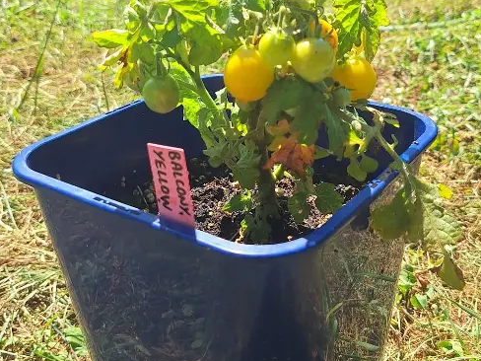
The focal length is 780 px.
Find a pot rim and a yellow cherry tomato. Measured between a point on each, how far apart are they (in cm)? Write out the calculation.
Pot rim: at (204, 237), depth ≈ 38.8 cm
Yellow cherry tomato: at (247, 75), depth ≈ 40.3 cm
Offset across the image ≈ 8.4 cm
Depth offset = 40.3 - 38.8 = 1.5 cm
Straight-line distance = √(offset across the image² + depth offset²) = √(8.4² + 1.5²) = 8.5 cm
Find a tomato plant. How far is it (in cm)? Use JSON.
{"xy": [263, 66], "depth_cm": 40.4}
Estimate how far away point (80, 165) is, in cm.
51.5
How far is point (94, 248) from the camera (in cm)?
44.4
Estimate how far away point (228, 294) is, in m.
0.402
